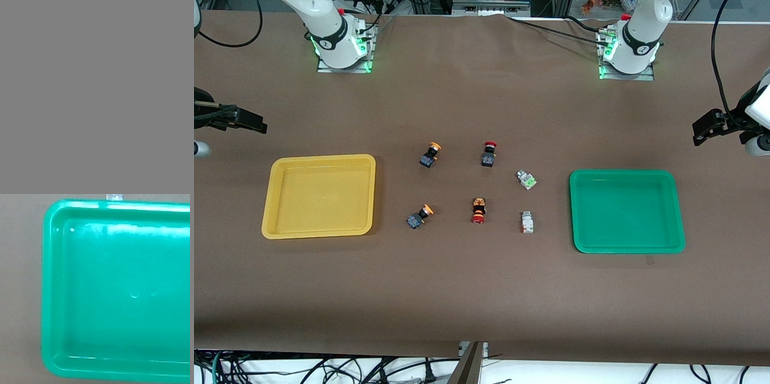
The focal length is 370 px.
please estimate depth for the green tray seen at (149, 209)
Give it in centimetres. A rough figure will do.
Roughly 52 centimeters
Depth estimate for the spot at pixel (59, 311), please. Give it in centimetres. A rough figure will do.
Roughly 57 centimeters
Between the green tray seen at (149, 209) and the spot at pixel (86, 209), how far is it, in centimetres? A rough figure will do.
Roughly 9 centimeters
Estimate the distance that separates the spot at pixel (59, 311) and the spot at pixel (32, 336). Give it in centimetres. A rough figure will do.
Roughly 6 centimeters
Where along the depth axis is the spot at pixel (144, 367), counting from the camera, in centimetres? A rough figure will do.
Roughly 56 centimeters
